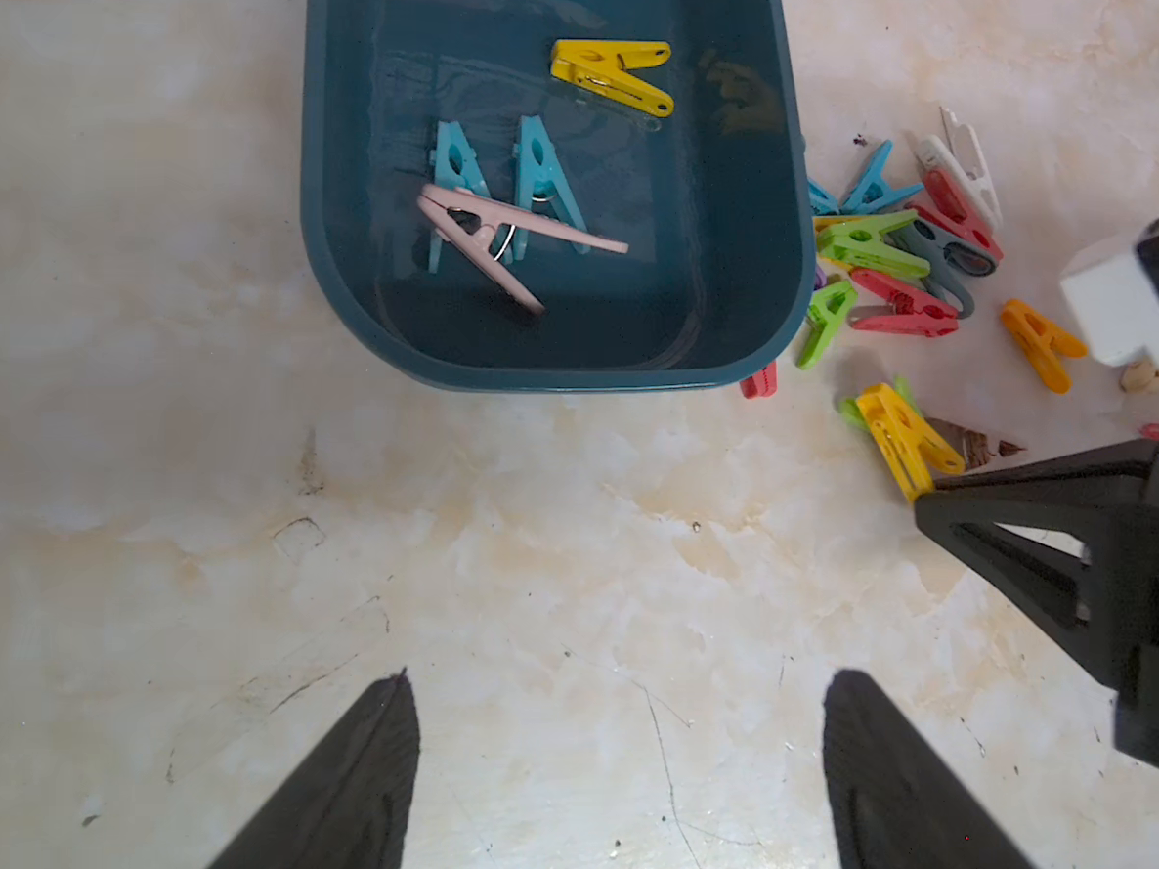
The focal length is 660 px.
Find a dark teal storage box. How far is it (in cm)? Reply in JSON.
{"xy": [743, 40], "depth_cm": 26.2}
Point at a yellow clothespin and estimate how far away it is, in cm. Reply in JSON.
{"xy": [611, 74], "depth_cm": 27.9}
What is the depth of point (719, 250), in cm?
27.1
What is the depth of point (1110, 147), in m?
0.398
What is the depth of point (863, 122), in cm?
33.9
